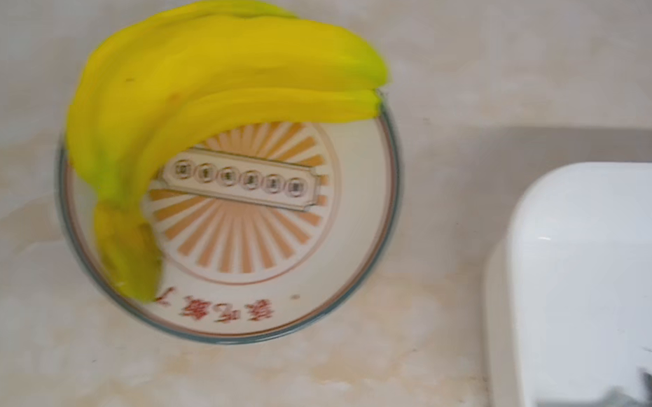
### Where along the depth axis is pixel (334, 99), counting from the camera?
29.2 centimetres

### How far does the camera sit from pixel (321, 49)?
26.3 centimetres

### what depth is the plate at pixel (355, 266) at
27.2 centimetres

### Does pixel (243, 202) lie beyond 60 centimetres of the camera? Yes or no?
no

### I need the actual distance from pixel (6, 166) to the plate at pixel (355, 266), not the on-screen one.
22.6 centimetres

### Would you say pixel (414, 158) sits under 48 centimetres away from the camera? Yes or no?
yes

